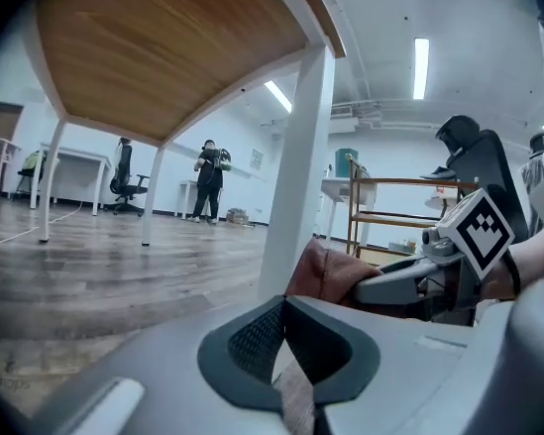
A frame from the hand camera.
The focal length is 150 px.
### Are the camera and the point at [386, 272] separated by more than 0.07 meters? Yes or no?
Yes.

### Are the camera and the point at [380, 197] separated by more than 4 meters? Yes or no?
No.

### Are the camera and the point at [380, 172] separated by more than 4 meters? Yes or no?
No.

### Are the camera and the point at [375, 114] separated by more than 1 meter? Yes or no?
Yes.

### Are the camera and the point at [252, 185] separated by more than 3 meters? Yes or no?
Yes.

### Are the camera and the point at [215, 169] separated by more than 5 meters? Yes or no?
No.

